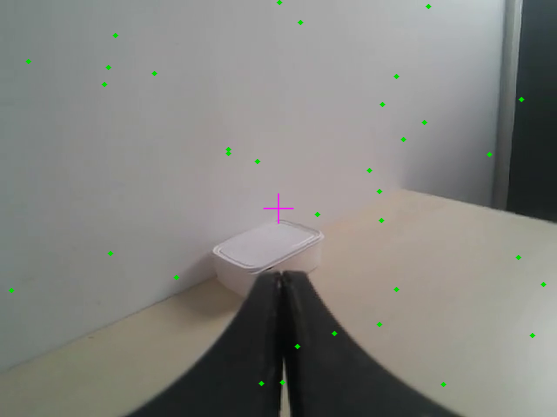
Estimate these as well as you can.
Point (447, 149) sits 1.29 meters from the camera.
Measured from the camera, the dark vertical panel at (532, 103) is 1.46 meters away.
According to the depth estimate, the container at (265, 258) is 0.71 meters from the camera.
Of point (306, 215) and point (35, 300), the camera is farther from point (306, 215).
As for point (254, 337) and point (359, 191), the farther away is point (359, 191).
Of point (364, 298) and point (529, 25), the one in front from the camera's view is point (364, 298).
